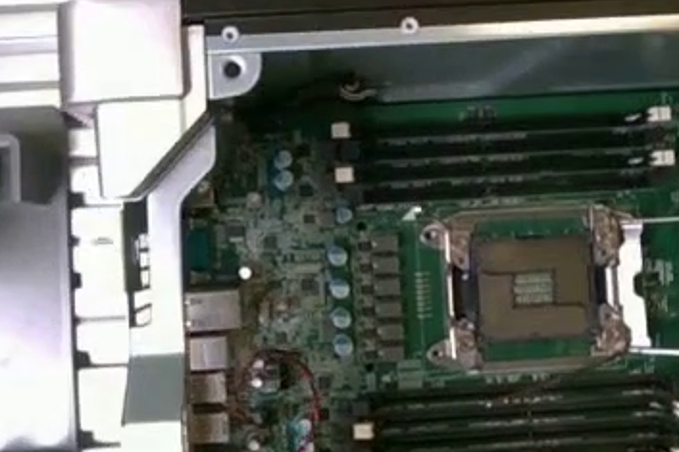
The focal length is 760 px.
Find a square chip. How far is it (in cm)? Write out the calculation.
Position in the image: (537, 281)
Edge pixels: (478, 291), (594, 286)
Apparent size = sqrt((594 - 478)**2 + (291 - 286)**2) = 116 px
True size ~ 5.5 cm
Distance = focal length * true size / apparent size = 760 * 5.5 / 116 = 36.0 cm
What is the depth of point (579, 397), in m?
0.353
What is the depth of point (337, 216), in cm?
35.3
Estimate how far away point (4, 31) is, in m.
0.380
